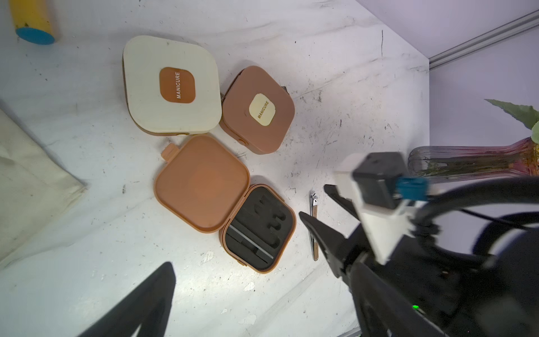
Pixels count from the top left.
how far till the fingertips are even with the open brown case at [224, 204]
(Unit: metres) ~0.157 m
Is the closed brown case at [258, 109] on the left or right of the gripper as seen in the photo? Left
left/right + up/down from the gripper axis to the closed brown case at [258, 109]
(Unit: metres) 0.010 m left, then 0.030 m up
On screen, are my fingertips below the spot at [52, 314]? No
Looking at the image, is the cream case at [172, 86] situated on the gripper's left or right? Left
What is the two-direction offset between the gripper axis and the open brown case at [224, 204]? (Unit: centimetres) 5.9 cm left, then 8.1 cm down
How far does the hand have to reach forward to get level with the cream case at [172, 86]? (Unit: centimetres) ~18.5 cm
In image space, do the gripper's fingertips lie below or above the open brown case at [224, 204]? Below
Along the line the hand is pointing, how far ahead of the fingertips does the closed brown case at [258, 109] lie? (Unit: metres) ~0.232 m
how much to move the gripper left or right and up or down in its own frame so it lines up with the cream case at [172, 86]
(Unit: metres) 0.113 m left, then 0.065 m up
